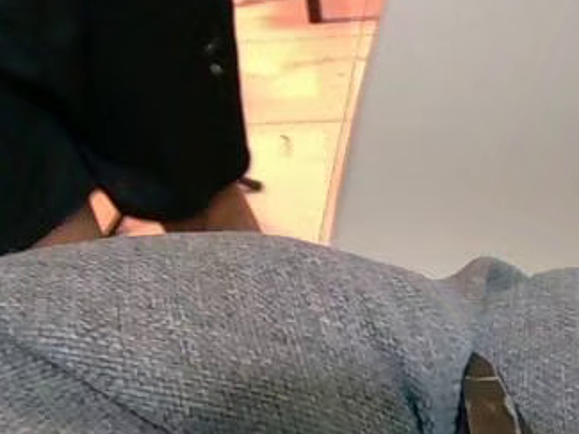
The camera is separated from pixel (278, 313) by 3 inches.
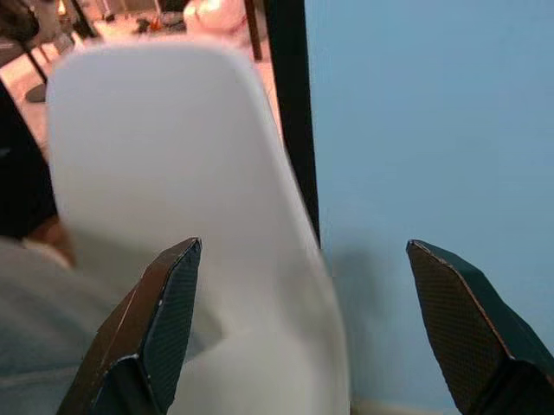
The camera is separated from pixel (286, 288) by 14 inches.
